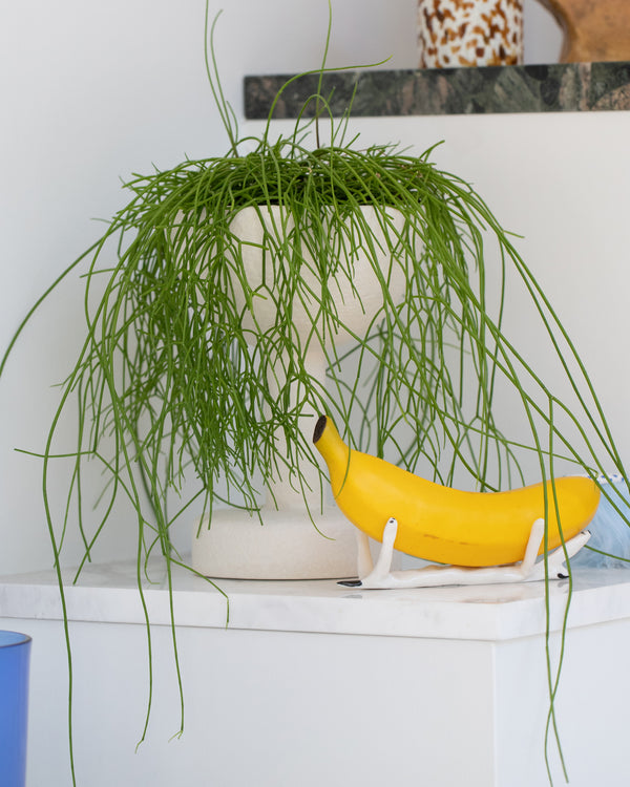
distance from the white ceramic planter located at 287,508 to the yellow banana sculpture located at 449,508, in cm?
about 15.8 centimeters
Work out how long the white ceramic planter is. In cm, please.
about 26.8 centimeters
